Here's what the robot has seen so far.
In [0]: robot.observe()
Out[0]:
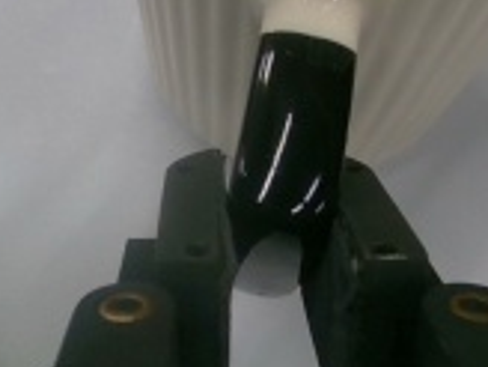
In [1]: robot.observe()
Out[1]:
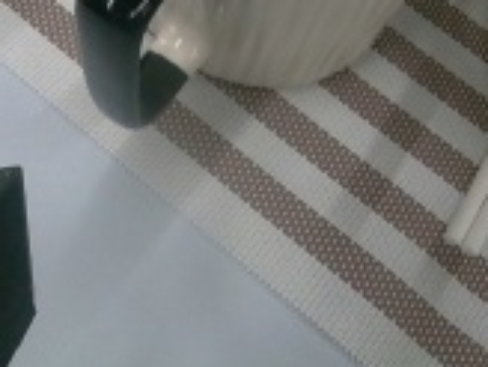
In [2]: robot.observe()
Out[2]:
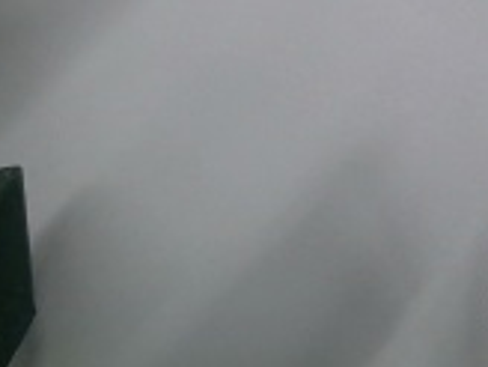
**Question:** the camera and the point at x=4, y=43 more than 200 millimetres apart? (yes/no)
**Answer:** No.

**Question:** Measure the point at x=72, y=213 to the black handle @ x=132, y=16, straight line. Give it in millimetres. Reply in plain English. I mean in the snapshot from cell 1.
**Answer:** That's roughly 83 millimetres.

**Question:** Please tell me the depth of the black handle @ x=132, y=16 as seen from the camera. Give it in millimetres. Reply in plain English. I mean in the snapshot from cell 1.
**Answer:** Maybe 110 millimetres.

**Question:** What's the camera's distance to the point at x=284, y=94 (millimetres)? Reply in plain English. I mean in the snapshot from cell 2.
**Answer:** Maybe 132 millimetres.

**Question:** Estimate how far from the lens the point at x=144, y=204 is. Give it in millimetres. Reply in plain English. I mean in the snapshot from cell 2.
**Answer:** 119 millimetres or so.

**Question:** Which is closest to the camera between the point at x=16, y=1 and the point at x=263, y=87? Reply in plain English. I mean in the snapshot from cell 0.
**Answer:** The point at x=263, y=87 is nearer the lens.

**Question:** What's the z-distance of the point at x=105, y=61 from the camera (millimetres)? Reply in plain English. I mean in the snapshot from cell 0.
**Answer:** Looks like 192 millimetres.

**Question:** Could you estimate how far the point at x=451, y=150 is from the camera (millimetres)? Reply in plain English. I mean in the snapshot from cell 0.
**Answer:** 188 millimetres, roughly.

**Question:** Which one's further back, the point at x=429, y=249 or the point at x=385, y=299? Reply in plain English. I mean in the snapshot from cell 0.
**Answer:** The point at x=429, y=249 is deeper.

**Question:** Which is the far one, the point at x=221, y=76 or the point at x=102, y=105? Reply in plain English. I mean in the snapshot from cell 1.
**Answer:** The point at x=221, y=76, I'd say.

